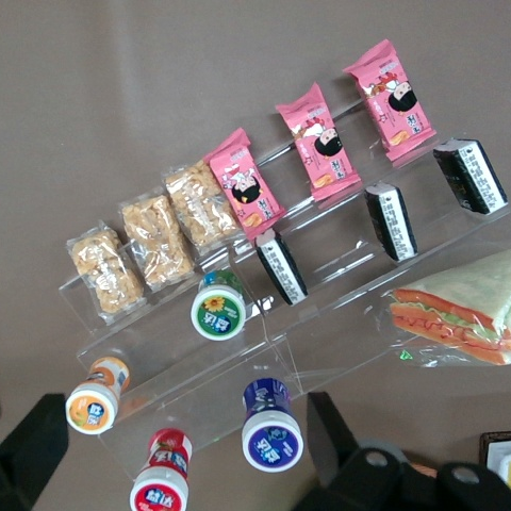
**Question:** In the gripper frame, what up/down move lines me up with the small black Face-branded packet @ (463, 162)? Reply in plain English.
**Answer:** The up/down offset of the small black Face-branded packet @ (463, 162) from the tool axis, in gripper coordinates, is 4.5 in up.

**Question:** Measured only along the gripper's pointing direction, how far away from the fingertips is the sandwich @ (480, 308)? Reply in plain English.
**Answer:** To be level with the sandwich @ (480, 308), the gripper must still advance 6.9 in.

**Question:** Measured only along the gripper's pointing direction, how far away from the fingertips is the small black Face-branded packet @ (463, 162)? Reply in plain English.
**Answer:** To be level with the small black Face-branded packet @ (463, 162), the gripper must still advance 10.3 in.

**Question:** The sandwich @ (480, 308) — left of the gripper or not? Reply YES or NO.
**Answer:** NO.

